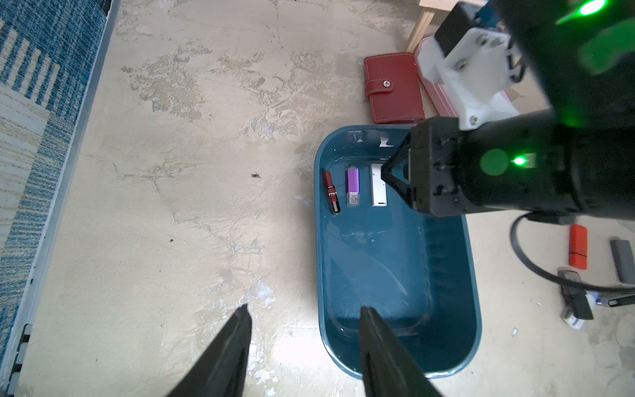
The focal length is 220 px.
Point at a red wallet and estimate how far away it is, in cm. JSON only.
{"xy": [393, 87], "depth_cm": 32.8}
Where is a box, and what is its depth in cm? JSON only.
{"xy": [395, 258], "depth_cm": 29.2}
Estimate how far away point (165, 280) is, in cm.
27.6
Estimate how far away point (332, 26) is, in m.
0.37
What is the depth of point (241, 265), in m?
0.28
